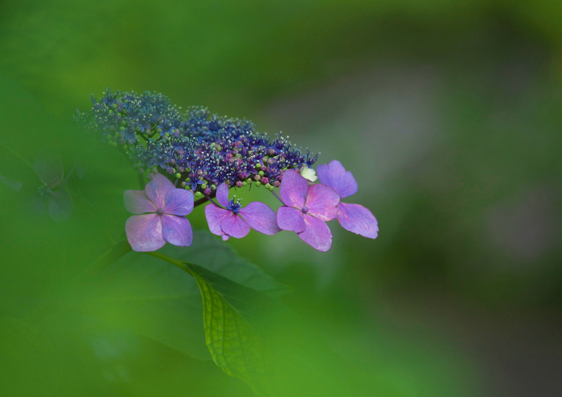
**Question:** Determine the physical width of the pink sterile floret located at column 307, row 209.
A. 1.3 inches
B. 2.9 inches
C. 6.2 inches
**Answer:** A. 1.3 inches

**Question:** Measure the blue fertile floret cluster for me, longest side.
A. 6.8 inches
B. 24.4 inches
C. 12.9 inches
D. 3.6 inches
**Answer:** D. 3.6 inches

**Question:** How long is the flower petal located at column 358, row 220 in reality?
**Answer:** 0.8 inches

